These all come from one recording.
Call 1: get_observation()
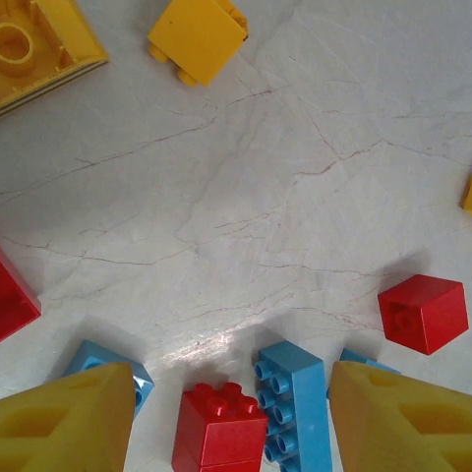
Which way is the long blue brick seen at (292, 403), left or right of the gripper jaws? Right
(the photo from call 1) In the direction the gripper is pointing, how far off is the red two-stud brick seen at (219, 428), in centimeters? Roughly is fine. Around 4 cm
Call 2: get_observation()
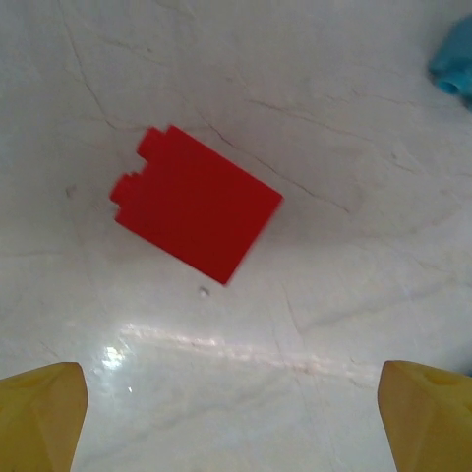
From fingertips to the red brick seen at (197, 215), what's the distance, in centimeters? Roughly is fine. Around 5 cm
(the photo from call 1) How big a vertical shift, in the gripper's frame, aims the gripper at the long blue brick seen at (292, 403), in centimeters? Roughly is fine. 8 cm down
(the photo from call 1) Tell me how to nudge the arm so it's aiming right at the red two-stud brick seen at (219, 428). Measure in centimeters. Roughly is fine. 0 cm left, 7 cm down
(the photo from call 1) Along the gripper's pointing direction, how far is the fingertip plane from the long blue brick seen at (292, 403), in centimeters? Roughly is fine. Around 6 cm
